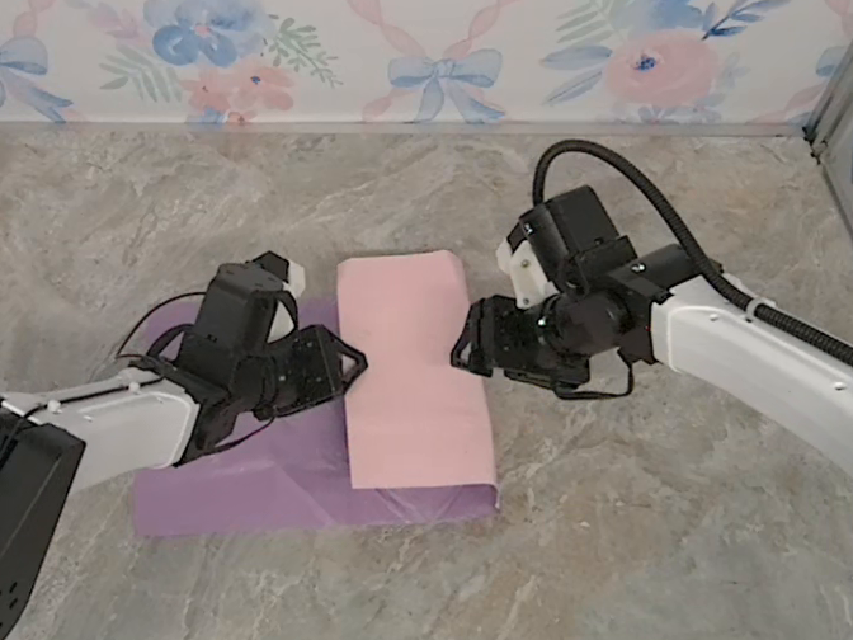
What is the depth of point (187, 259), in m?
1.115
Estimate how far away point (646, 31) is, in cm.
117.8
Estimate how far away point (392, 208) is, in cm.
117.4
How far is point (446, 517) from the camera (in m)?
0.914
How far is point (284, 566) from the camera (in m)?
0.883
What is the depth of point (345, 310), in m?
0.976
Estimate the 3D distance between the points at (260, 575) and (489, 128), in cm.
67.2
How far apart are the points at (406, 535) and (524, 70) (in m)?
0.619
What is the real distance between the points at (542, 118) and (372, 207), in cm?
29.0
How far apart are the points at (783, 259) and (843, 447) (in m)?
0.660
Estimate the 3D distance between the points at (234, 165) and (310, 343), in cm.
41.9
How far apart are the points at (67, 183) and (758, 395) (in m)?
0.858
